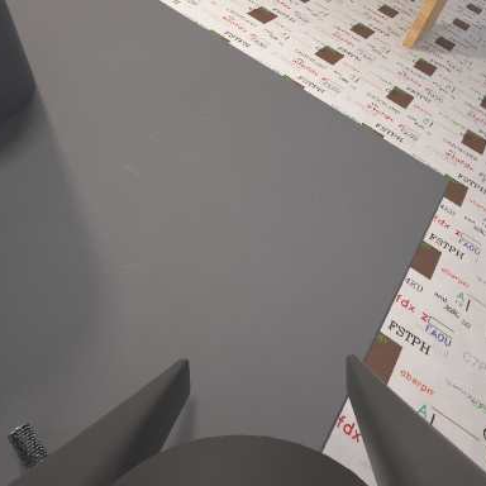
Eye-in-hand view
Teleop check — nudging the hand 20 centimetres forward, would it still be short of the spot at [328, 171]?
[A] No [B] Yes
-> [A]
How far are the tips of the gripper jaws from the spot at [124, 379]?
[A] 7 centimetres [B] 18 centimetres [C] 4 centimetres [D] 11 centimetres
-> [A]
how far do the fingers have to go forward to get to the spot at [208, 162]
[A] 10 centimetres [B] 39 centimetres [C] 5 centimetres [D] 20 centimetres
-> [A]
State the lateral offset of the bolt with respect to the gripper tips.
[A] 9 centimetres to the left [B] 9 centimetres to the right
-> [A]
